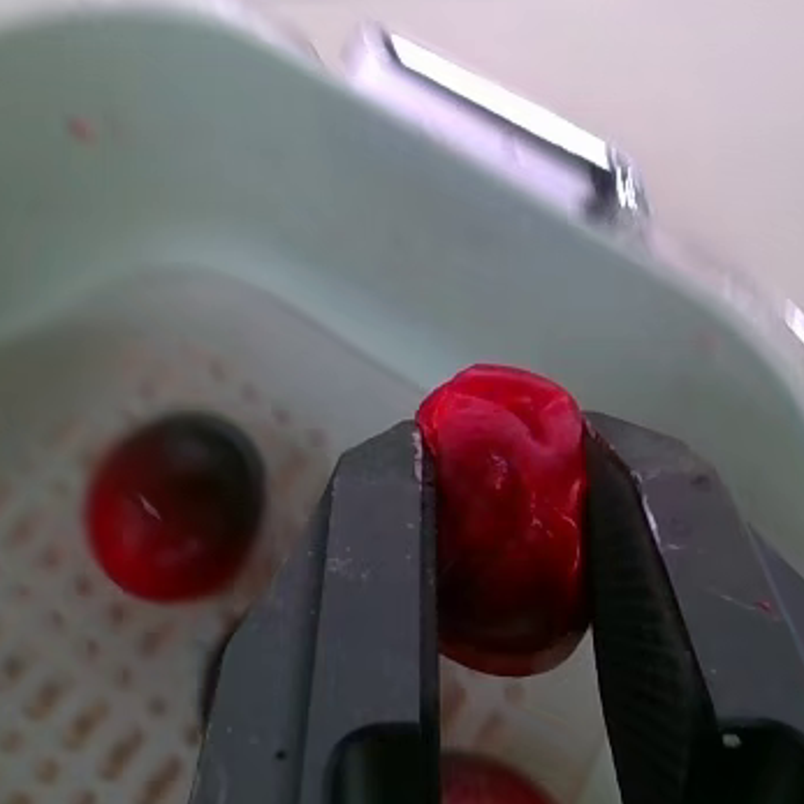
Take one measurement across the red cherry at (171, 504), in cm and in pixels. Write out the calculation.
Real span ≈ 3.2 cm
Edge pixels: (92, 485), (256, 526)
Span in pixels = √((256 - 92)² + (526 - 485)²) = 169 px
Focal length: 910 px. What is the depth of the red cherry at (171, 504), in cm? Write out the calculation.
Depth = focal length × real span / span in pixels = 910 × 3.2 / 169 = 17.2 cm
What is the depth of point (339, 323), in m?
0.188
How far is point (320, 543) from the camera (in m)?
0.073
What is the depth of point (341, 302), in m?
0.186
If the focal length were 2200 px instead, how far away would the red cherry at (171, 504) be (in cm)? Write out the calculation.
Depth = focal length × real span / span in pixels = 2200 × 3.2 / 169 = 41.7 cm
